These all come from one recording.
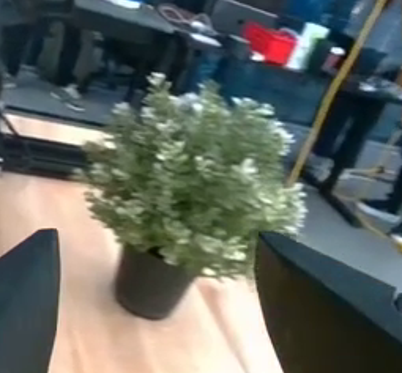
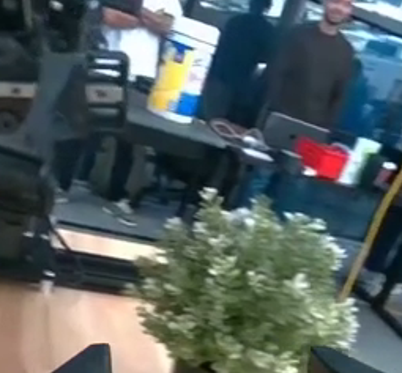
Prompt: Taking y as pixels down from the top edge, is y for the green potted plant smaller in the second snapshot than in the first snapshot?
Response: no

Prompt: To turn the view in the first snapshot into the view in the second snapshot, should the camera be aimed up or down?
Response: up

